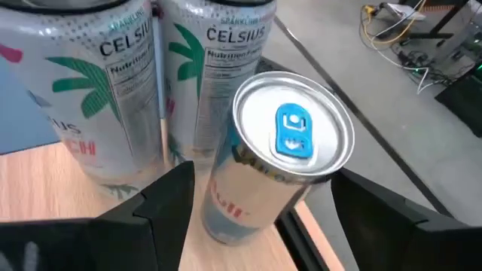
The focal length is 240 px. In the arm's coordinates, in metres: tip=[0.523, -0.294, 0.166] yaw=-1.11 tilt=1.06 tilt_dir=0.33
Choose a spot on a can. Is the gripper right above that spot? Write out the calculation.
Can: at (279, 165)
Going straight down, the gripper lands at: (266, 177)
Error right in the image ~ -0.003 m
Error up in the image ~ -0.008 m (as if seen from straight overhead; perspective puts the point's pixel above the landing spot)
Image right, in the arm's axes = (cos(yaw), sin(yaw)) = (cos(-1.11), sin(-1.11)) = (0.445, -0.896)
Image up, in the arm's axes = (-sin(yaw), cos(yaw)) = (0.896, 0.445)
Move = error right * image right + error up * image up = -0.003 * (0.445, -0.896) + (-0.008) * (0.896, 0.445) = (-0.009, -0.001) m
New position = tip + move = (0.523, -0.294) + (-0.009, -0.001) = (0.514, -0.295) m
Length of the move = sqrt((-0.009)**2 + (-0.001)**2) = 0.009 m
Lined up (within 0.02 m)? 0.009 < 0.02, so yes
